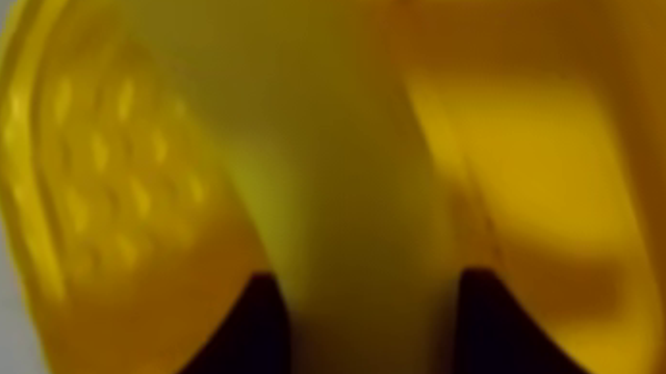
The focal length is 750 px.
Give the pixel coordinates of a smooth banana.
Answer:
(253, 76)

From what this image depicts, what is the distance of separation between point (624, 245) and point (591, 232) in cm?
1.2

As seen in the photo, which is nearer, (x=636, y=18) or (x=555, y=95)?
(x=636, y=18)

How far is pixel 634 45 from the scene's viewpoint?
20.5 cm

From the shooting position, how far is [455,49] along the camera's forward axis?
245mm

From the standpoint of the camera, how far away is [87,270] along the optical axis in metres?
0.20

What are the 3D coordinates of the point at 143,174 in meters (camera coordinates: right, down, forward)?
(-0.056, -0.003, 0.216)

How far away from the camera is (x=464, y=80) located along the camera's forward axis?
24.5 cm

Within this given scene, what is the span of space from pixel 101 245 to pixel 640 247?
168mm

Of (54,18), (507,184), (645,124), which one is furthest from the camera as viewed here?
(507,184)

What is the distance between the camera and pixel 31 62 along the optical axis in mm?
188

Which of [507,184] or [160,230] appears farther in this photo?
[507,184]

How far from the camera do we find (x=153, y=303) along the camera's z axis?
21.5 centimetres

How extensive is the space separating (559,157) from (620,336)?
0.06 metres

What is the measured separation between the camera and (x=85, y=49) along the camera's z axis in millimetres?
196

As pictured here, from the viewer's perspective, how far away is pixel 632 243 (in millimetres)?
230

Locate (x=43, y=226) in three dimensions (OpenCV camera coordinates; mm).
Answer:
(-80, 11, 194)

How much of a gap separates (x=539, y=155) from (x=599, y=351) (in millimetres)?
70
